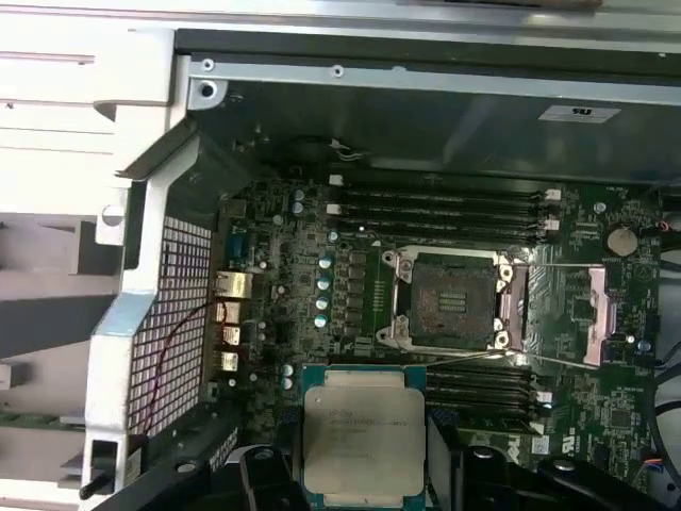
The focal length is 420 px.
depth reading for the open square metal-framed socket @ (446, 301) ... 29.7 cm
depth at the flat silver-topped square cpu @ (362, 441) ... 14.8 cm
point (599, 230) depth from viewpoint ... 29.6 cm
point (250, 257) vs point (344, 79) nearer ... Point (344, 79)
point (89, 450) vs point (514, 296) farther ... Point (514, 296)
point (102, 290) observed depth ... 32.3 cm
